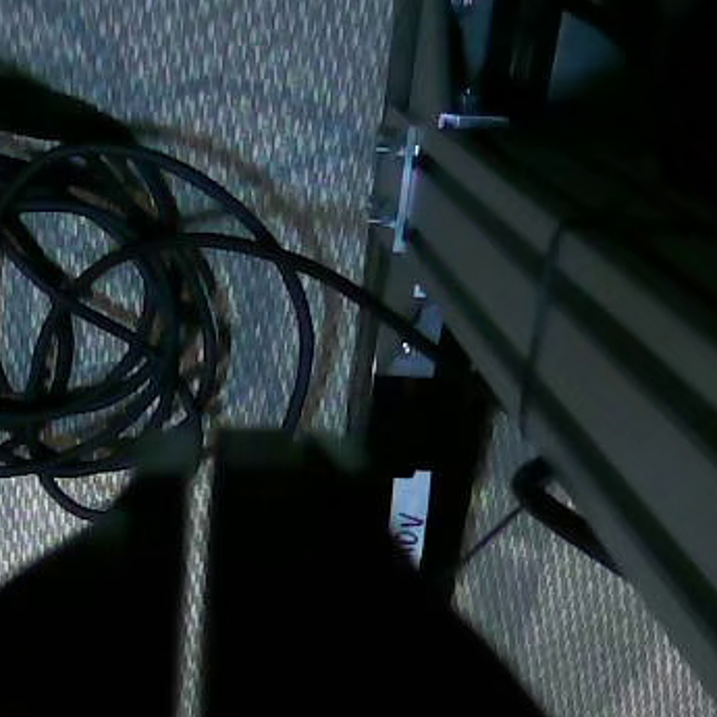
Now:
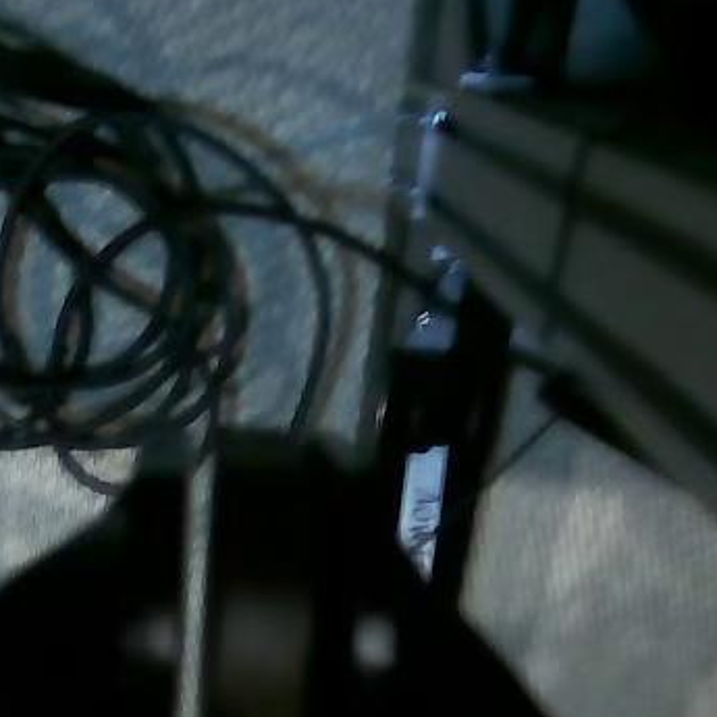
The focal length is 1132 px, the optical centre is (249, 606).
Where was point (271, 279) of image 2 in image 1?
[251, 301]
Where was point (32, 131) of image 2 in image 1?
[4, 161]
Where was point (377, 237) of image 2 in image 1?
[356, 264]
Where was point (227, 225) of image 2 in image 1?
[205, 251]
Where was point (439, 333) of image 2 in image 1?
[420, 363]
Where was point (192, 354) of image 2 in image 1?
[173, 377]
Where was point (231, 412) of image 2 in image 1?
[219, 426]
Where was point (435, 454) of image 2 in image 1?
[419, 478]
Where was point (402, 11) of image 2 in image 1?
[377, 31]
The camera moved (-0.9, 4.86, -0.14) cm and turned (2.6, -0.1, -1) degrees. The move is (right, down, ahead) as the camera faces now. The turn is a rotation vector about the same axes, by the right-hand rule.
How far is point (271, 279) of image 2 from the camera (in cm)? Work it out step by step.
In image 1: (251, 301)
Lens distortion: small
With the camera's turn undone = (251, 301) rotated by (-2.6, 0.1, 1) degrees = (258, 356)
Disparity in y = 356 - 279 = 77 px
Pixels from centre = 356 - 606 = -250 px
Depth = (focal length * move down - pixels from centre * move ahead) / disparity = (1132 * 4.86 - (-250) * (-0.14)) / 77 = (5501.52 - 35) / 77 = 5466.52 / 77 = 71.0 cm
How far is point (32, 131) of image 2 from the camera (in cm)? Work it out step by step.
In image 1: (4, 161)
Lens distortion: small
With the camera's turn undone = (4, 161) rotated by (-2.6, 0.1, 1) degrees = (17, 215)
Disparity in y = 215 - 131 = 84 px
Pixels from centre = 215 - 606 = -391 px
Depth = (focal length * move down - pixels from centre * move ahead) / disparity = (1132 * 4.86 - (-391) * (-0.14)) / 84 = (5501.52 - 54.74) / 84 = 5446.78 / 84 = 64.8 cm
